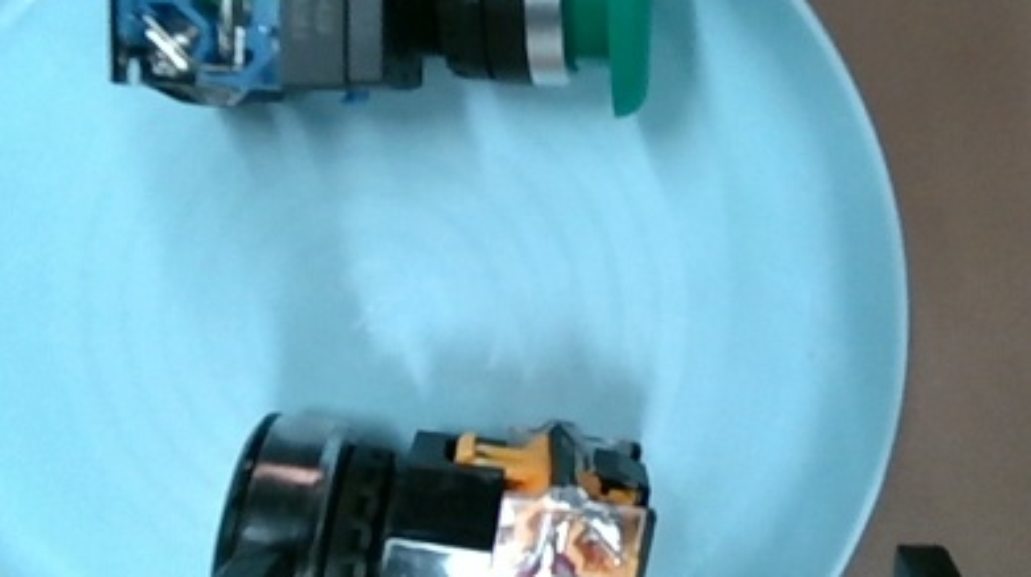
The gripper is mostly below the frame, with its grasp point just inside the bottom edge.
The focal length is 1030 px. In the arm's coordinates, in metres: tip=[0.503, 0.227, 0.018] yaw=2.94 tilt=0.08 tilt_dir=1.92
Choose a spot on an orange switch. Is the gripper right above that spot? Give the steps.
Orange switch: pixel (454, 557)
Spot straight below the gripper: (598, 571)
Gap right in the picture ≈ -0.022 m
Gap up in the picture ≈ 0.004 m
Picture right, in the arm's axes = (cos(yaw), sin(yaw)) = (cos(2.94), sin(2.94)) = (-0.980, 0.200)
Picture up, in the arm's axes = (-sin(yaw), cos(yaw)) = (-0.200, -0.980)
Move = gap right × picture right + gap up × picture up = -0.022 × (-0.980, 0.200) + 0.004 × (-0.200, -0.980) = (0.021, -0.008) m
Goal = tip + move = (0.503, 0.227) + (0.021, -0.008) = (0.524, 0.219) m
Length of the move = √(0.021² + (-0.008)²) = 0.022 m
Lined up (within 0.02 m)? 0.022 ≥ 0.02, so no
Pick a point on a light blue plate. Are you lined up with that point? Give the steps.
Light blue plate: pixel (48, 333)
Spot straight below the gripper: (598, 571)
Gap right in the picture ≈ -0.096 m
Gap up in the picture ≈ 0.035 m
Picture right, in the arm's axes = (cos(yaw), sin(yaw)) = (cos(2.94), sin(2.94)) = (-0.980, 0.200)
Picture up, in the arm's axes = (-sin(yaw), cos(yaw)) = (-0.200, -0.980)
Move = gap right × picture right + gap up × picture up = -0.096 × (-0.980, 0.200) + 0.035 × (-0.200, -0.980) = (0.087, -0.054) m
Goal = tip + move = (0.503, 0.227) + (0.087, -0.054) = (0.590, 0.173) m
Length of the move = √(0.087² + (-0.054)²) = 0.102 m
Lined up (within 0.02 m)? 0.102 ≥ 0.02, so no
